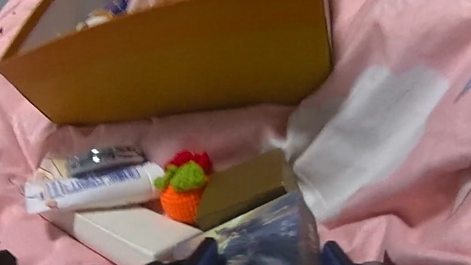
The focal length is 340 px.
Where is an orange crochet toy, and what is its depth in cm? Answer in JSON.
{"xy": [182, 183], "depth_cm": 23.2}
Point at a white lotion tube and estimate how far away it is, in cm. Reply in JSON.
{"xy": [128, 185], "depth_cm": 23.9}
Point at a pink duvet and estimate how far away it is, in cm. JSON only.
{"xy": [466, 135], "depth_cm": 13.7}
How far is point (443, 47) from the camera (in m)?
0.178
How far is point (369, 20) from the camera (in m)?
0.209
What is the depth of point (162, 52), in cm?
22.3
